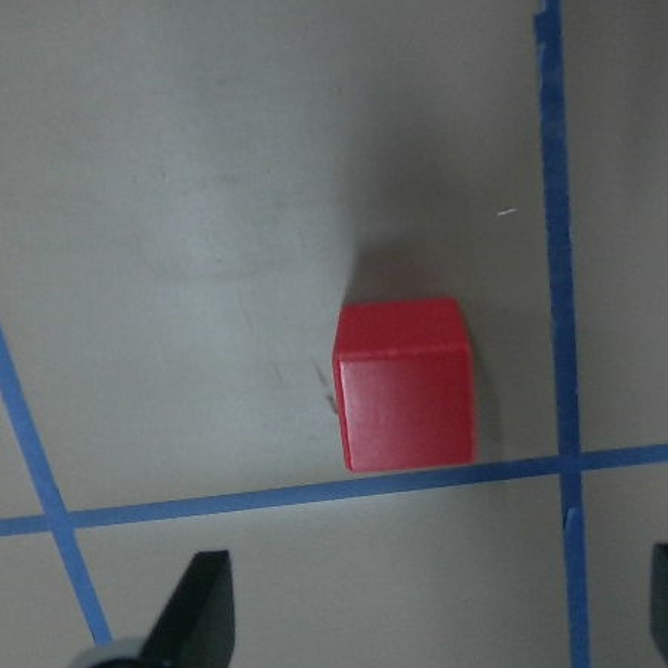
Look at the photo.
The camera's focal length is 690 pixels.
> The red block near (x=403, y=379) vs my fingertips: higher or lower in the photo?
higher
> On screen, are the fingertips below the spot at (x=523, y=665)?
no
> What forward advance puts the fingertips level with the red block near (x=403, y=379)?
9.0 centimeters
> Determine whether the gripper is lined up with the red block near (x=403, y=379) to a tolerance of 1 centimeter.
no
